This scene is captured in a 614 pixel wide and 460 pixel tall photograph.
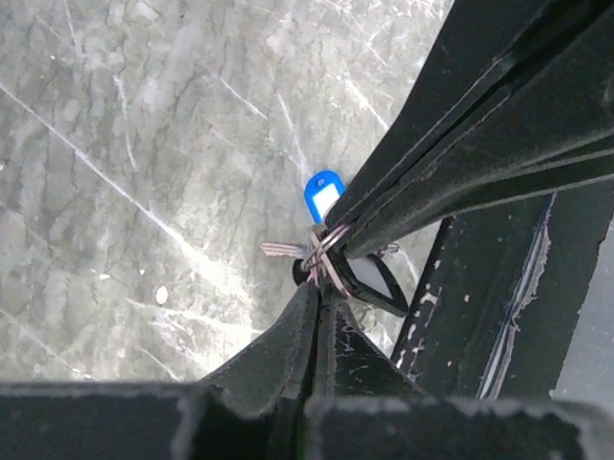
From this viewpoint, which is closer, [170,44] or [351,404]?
[351,404]

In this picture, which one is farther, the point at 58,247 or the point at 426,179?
the point at 58,247

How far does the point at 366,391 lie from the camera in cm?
7.6

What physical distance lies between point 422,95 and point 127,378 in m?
0.224

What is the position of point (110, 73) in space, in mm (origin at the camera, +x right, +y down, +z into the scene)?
(-94, -76, 261)

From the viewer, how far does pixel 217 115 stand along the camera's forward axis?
274 mm

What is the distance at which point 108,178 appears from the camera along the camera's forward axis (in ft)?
0.859

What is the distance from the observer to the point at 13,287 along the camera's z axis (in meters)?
0.253

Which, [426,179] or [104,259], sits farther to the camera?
[104,259]

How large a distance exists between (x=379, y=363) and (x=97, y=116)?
0.721 feet

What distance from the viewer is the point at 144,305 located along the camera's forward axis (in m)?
0.268

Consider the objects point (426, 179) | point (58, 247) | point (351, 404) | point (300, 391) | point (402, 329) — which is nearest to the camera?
point (351, 404)

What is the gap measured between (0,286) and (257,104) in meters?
0.151

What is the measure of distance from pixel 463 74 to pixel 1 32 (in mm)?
237

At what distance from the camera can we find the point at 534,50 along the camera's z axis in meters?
0.084

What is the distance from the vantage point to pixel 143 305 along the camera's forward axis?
26.8 centimetres

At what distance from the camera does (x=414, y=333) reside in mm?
308

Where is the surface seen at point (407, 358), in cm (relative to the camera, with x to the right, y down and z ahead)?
(6.0, 7.7, 30.7)

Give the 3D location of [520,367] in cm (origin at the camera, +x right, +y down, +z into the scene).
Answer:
(13.7, 8.8, 32.4)

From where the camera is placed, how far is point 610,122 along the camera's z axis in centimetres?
7.5

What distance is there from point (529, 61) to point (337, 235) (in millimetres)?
62

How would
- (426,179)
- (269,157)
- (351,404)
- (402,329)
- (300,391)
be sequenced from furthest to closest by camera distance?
(402,329) > (269,157) > (426,179) > (300,391) > (351,404)

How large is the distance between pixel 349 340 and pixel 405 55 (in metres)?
0.241
